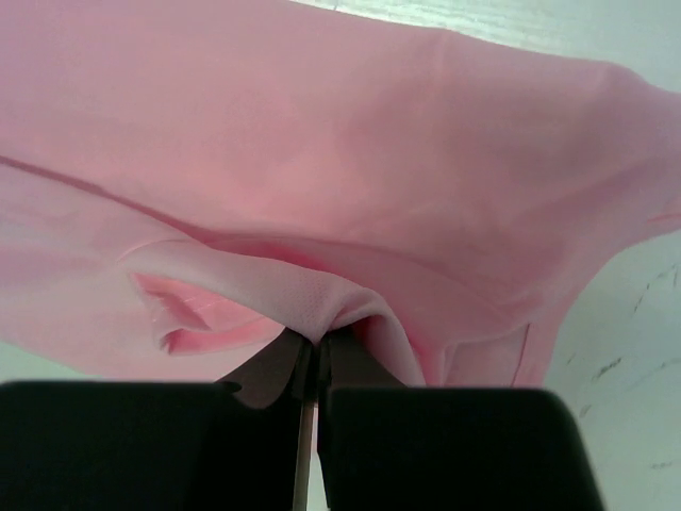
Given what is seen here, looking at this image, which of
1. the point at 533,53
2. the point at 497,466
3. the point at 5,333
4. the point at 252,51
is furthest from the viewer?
the point at 5,333

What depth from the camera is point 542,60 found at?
156mm

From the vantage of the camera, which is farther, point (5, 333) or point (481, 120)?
point (5, 333)

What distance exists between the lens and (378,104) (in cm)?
17.6

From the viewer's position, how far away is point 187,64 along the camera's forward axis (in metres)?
0.190

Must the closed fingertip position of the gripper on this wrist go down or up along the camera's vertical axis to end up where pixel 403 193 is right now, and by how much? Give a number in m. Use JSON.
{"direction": "up", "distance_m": 0.047}

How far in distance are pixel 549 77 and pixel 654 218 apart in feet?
0.236

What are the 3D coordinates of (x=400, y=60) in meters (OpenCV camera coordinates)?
(0.024, -0.082, 0.168)

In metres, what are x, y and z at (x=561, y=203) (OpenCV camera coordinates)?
(0.091, -0.024, 0.171)

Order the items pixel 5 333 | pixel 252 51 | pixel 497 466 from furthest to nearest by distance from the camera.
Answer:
pixel 5 333
pixel 252 51
pixel 497 466

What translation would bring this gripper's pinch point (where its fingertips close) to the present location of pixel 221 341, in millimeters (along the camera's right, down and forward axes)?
(-59, 27, 78)

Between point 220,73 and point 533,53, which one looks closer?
point 533,53

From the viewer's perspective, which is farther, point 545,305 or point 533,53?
point 545,305

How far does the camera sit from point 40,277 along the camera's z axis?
0.234 meters

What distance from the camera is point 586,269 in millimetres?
180

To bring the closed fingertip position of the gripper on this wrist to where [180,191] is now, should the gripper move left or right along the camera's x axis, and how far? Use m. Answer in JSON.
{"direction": "left", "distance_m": 0.073}

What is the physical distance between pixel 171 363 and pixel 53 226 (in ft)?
0.321

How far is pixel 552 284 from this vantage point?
0.184m

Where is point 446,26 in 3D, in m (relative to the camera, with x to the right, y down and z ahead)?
(0.041, -0.091, 0.159)

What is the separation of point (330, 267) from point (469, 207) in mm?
68

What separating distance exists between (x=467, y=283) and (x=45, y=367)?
0.277 m

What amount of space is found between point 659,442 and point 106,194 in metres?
0.301

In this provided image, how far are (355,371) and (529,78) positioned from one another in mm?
139

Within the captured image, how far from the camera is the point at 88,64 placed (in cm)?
19.9

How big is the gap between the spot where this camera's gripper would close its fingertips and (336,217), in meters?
0.058

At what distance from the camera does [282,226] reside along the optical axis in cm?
20.0

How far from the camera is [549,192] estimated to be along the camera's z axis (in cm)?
17.1
